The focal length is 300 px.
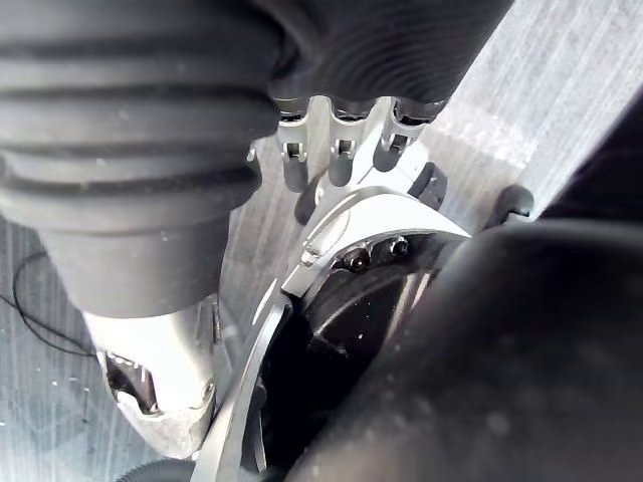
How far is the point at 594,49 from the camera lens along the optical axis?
472 millimetres

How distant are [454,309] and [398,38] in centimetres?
5.8

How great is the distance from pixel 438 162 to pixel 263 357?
1.781 feet

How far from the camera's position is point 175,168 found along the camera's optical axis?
46 mm

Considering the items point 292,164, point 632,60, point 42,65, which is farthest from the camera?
point 632,60

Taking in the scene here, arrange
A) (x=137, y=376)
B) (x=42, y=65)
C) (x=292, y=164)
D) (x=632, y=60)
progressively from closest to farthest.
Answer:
1. (x=42, y=65)
2. (x=137, y=376)
3. (x=292, y=164)
4. (x=632, y=60)

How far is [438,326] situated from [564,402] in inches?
1.25

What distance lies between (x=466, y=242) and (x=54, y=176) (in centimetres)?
8.6

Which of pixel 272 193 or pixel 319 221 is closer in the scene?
pixel 319 221

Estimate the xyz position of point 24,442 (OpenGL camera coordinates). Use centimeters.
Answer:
(-88.5, -58.0, -90.4)

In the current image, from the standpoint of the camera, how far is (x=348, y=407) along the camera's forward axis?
73 mm

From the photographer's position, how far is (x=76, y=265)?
5.2 centimetres

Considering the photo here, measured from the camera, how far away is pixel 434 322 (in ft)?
0.217

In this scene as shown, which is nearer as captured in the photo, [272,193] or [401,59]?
[401,59]

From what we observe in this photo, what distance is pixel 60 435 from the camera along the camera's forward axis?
2.878ft

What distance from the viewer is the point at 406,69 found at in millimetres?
73

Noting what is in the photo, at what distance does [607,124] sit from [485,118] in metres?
0.207

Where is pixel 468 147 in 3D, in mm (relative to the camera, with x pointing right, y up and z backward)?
(276, 189, -538)

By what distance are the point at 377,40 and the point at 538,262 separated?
54 mm

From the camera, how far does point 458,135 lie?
53.2 cm

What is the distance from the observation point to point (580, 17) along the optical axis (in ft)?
1.503

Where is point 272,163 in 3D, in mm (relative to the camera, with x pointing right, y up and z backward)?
(-76, 169, -566)

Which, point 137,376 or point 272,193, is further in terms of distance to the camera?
point 272,193
